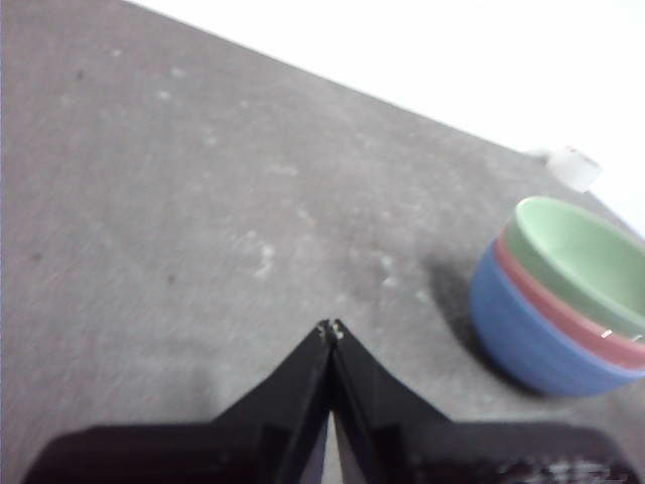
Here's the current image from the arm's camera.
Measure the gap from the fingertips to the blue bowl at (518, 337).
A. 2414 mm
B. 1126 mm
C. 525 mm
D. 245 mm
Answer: D
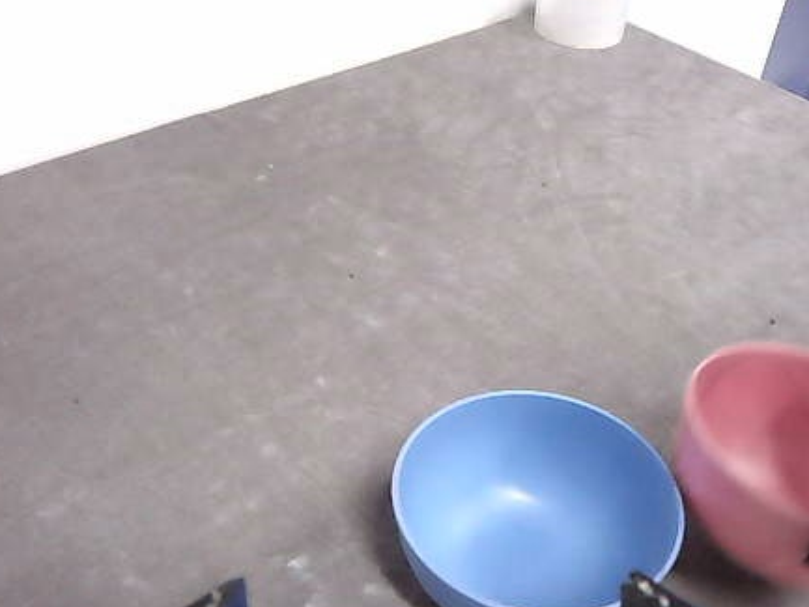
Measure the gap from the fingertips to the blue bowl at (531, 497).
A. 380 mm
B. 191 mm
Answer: A
